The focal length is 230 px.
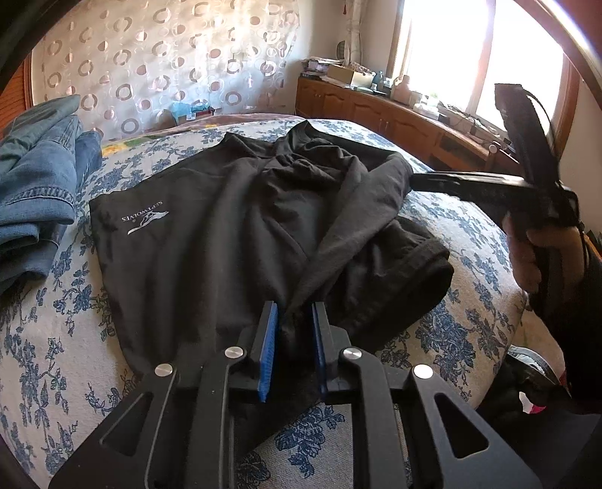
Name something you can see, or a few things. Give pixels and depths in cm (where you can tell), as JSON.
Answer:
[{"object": "blue-flowered bed", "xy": [45, 339]}, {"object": "wooden sideboard", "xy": [395, 113], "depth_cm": 116.6}]

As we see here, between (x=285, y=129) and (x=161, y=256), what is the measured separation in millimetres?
289

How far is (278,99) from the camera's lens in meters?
1.794

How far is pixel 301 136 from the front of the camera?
0.282 metres

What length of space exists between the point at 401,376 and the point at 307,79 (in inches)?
89.05

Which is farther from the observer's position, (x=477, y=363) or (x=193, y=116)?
(x=193, y=116)

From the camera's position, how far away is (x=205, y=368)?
0.220 ft

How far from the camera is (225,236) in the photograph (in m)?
0.150

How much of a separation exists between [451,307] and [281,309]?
0.128 m

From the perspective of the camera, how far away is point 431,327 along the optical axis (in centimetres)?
13.2

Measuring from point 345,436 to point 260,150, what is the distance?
27.6 centimetres

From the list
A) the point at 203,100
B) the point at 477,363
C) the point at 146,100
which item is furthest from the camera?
the point at 203,100

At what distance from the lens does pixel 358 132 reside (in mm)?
379

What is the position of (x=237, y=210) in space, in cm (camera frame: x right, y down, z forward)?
(-4.4, -3.3, 17.2)

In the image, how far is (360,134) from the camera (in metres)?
0.373

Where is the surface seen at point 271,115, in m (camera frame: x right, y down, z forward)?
(-0.155, -0.882, 1.295)

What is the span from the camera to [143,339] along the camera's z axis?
0.101 m

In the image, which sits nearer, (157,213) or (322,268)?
(322,268)
